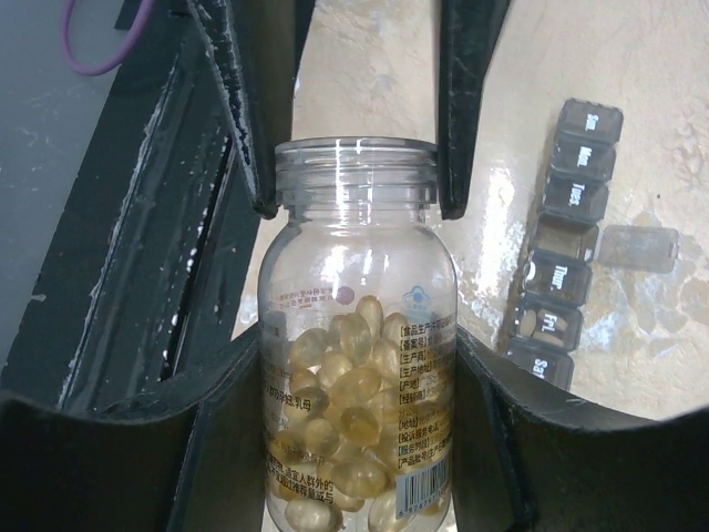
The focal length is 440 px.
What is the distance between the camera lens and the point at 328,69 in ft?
1.142

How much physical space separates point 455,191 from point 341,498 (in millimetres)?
74

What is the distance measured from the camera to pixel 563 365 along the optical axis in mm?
251

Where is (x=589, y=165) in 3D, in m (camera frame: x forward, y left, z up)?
(0.281, -0.147, 0.069)

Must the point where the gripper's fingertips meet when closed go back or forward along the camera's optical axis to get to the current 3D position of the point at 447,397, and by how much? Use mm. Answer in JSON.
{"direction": "back", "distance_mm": 43}

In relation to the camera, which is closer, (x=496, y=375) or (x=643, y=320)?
(x=496, y=375)

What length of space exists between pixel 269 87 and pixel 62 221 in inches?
11.96

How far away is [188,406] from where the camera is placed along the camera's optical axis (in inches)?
2.80

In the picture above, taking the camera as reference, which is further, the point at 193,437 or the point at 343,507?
the point at 343,507

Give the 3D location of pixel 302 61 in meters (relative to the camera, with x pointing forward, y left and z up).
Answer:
(0.353, 0.049, 0.172)

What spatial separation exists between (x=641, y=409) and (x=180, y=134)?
373 mm

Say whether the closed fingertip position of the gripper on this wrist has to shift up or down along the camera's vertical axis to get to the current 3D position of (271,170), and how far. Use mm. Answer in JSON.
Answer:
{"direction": "up", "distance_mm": 42}

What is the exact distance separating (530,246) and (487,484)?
0.739ft

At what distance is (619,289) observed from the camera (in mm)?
281

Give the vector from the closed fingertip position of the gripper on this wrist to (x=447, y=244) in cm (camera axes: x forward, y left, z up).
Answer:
(15.1, -5.9, 3.7)

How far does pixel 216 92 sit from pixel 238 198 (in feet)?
0.313

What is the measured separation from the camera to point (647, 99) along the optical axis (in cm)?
31.5

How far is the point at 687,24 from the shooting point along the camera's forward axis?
32.9cm

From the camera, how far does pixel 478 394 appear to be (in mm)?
95

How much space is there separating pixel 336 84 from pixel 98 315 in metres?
0.246

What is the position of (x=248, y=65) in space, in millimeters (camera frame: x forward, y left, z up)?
(92, 24, 44)

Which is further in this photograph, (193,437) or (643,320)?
(643,320)

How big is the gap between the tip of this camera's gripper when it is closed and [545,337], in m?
0.157

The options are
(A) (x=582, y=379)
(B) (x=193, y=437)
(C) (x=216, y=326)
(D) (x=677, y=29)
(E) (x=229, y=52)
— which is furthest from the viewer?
(D) (x=677, y=29)

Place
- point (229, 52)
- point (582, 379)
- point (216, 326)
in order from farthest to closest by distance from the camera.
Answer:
1. point (216, 326)
2. point (582, 379)
3. point (229, 52)

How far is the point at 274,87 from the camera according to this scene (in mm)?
101

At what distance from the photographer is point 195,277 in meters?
0.310
